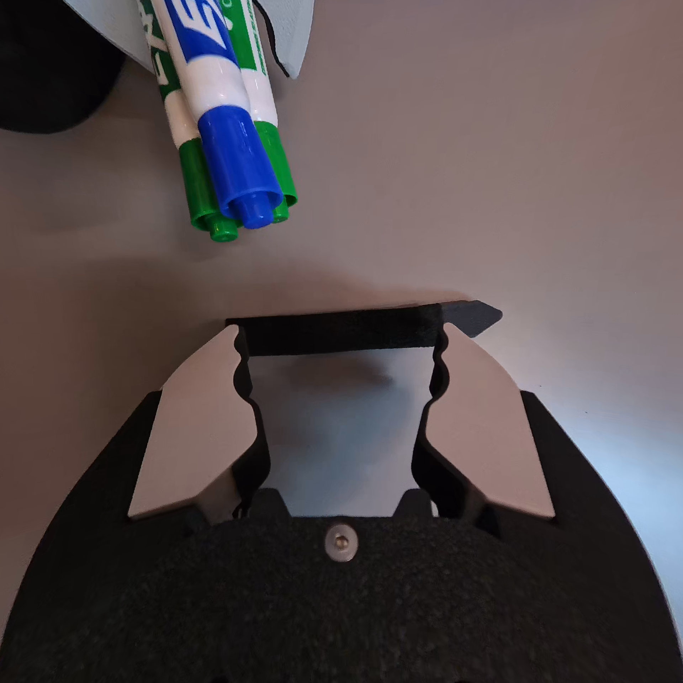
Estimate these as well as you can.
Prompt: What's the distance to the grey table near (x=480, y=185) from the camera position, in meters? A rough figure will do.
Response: Roughly 0.16 meters from the viewpoint.

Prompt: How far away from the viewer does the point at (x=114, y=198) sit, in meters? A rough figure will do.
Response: 0.15 meters or so.

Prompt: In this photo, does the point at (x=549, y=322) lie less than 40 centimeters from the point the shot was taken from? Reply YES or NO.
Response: YES.

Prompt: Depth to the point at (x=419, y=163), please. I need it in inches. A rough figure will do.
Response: Depth: 6 inches.

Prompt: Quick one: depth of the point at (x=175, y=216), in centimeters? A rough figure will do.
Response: 15 centimeters or so.

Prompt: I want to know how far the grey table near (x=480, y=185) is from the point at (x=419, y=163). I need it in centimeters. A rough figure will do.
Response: approx 4 centimeters

